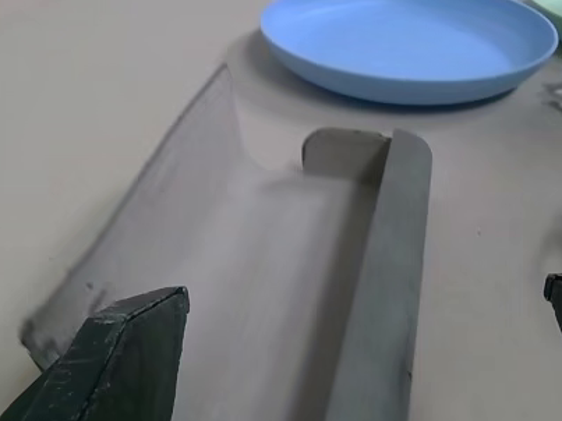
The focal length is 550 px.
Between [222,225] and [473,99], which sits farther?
[473,99]

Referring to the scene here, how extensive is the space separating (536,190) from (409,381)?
0.484ft

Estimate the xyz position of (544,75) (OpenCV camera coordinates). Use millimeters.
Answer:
(168, -86, 345)

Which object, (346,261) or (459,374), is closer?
(459,374)

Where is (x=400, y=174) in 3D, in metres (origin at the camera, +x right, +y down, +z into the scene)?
(0.045, -0.013, 0.206)

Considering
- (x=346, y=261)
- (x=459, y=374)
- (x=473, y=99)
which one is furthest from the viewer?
(x=473, y=99)

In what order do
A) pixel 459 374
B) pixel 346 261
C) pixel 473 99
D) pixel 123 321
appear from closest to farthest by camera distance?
1. pixel 123 321
2. pixel 459 374
3. pixel 346 261
4. pixel 473 99

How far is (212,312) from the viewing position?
185 mm

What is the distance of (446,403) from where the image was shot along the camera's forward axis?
156 mm

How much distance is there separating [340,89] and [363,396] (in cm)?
21.1

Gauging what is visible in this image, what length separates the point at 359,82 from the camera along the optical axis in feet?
0.972

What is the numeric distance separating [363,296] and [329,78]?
178mm

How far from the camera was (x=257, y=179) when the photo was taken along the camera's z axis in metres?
0.248

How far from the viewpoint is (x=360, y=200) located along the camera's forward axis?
23.2 centimetres

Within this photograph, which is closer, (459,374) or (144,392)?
(144,392)

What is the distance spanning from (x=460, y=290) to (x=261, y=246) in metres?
0.076

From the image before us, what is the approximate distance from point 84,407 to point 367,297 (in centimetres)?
10.3

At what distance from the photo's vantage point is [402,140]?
0.225 metres

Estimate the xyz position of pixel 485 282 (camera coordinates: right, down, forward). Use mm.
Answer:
(76, 27, 200)

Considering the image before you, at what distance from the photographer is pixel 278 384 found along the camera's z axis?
0.161 m

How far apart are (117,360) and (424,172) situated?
16.1 centimetres

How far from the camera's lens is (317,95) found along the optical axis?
1.062 ft

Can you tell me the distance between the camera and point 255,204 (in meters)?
0.234
